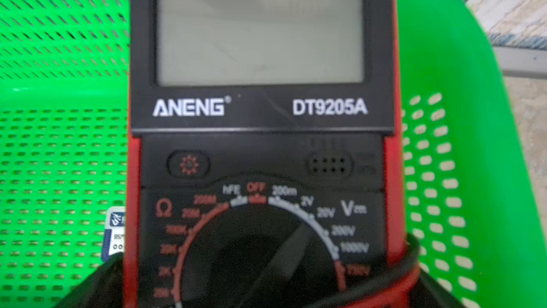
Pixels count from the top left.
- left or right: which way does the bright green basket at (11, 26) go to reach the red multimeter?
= right
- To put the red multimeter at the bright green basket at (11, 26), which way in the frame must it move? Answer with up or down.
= up
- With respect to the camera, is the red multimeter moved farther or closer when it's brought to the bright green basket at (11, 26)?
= farther
